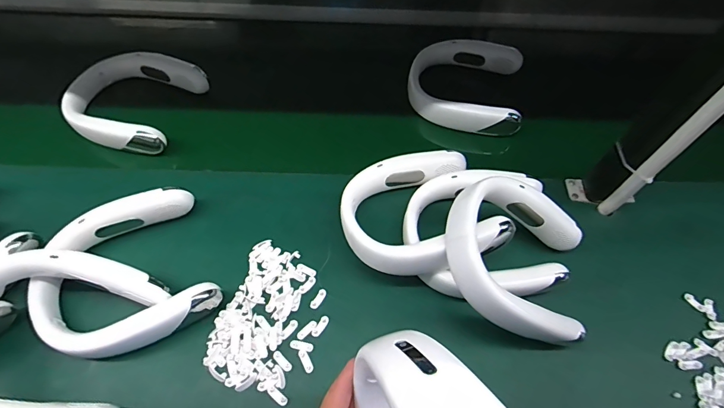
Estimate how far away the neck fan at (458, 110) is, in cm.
72.6
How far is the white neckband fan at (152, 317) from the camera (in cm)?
49.2
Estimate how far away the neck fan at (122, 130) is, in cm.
69.1
